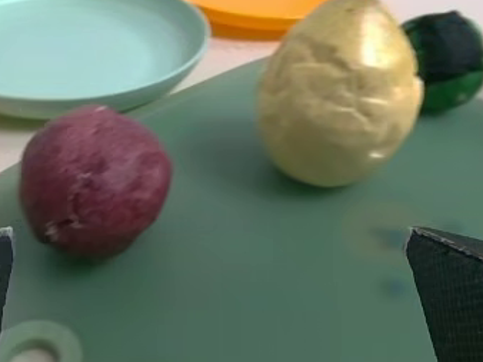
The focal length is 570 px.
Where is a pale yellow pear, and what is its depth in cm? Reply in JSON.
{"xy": [340, 87], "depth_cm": 23.4}
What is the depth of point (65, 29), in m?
0.410
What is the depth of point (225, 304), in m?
0.221
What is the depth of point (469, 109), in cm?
34.9
